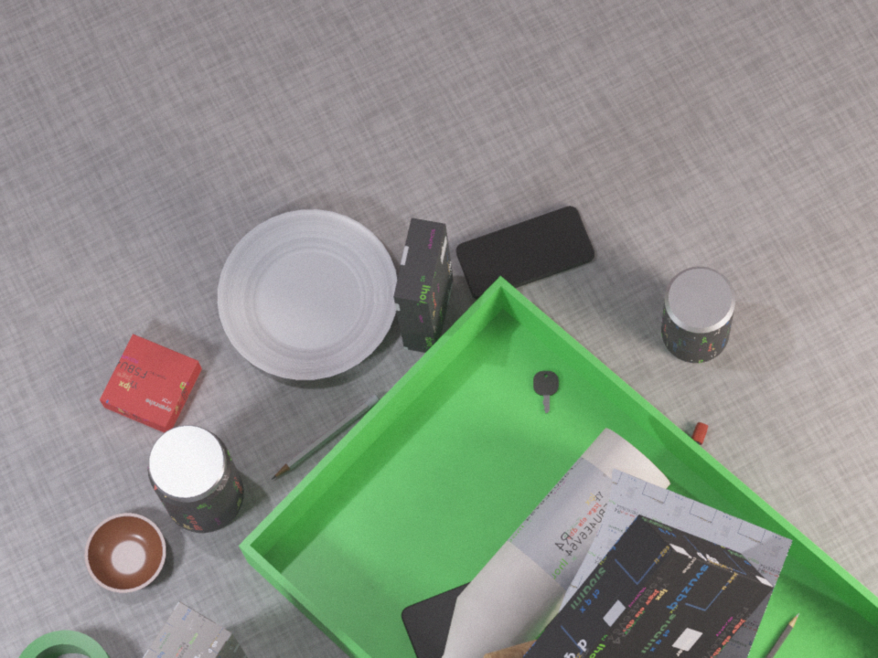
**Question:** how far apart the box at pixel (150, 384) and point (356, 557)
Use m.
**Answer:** about 0.29 metres

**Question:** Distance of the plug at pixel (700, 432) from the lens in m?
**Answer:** about 2.61 metres

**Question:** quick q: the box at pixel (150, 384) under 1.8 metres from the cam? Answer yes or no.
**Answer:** no

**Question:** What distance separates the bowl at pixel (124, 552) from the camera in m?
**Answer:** about 2.61 metres

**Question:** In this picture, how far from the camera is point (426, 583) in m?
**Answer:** about 2.58 metres

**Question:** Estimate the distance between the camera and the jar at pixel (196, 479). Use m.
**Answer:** about 2.50 metres

